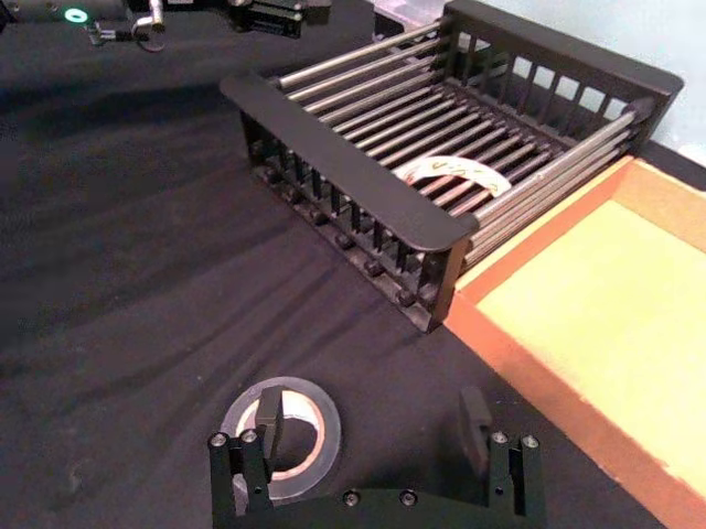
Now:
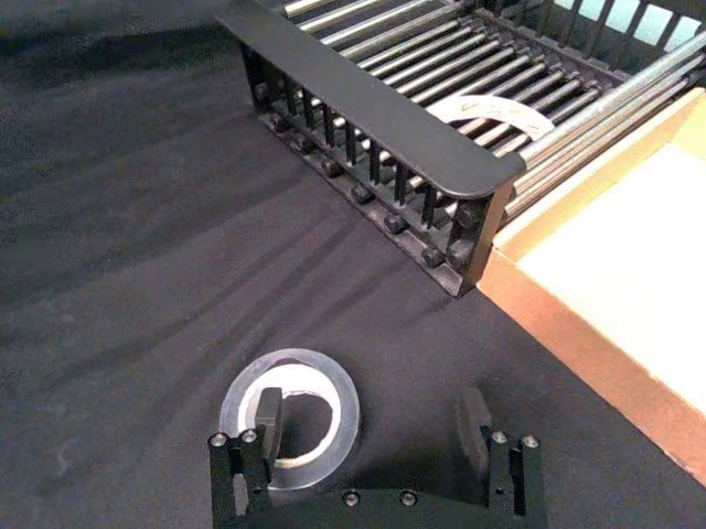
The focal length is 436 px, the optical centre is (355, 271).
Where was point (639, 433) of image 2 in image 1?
[579, 449]
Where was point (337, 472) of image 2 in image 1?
[319, 484]
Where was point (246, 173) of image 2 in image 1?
[241, 220]
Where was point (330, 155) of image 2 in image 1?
[317, 206]
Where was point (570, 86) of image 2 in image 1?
[526, 149]
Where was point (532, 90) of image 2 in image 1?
[494, 151]
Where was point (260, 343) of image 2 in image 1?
[254, 372]
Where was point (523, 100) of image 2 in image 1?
[486, 160]
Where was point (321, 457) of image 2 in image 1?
[306, 471]
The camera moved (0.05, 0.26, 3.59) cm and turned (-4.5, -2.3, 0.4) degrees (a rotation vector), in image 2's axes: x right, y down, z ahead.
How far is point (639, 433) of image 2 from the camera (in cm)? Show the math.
In image 1: (579, 449)
Lens distortion: small
With the camera's turn undone = (579, 449) rotated by (4.5, 2.3, -0.4) degrees = (596, 412)
Parallax in x = 596 − 639 = -43 px
Pixels from centre = 596 − 355 = 241 px
Depth = (focal length × move right − pixels from centre × move ahead) ÷ parallax = (436 × 0.05 − 241 × 3.59) ÷ (-43) = (21.8 − 865.19) ÷ (-43) = -843.39 ÷ (-43) = 19.6 cm
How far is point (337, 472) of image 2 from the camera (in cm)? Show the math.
In image 1: (319, 484)
Lens distortion: small
With the camera's turn undone = (319, 484) rotated by (4.5, 2.3, -0.4) degrees = (339, 443)
Parallax in y = 443 − 472 = -29 px
Pixels from centre = 443 − 271 = 172 px
Depth = (focal length × move down − pixels from centre × move ahead) ÷ parallax = (436 × 0.26 − 172 × 3.59) ÷ (-29) = (113.36 − 617.48) ÷ (-29) = -504.12 ÷ (-29) = 17.4 cm
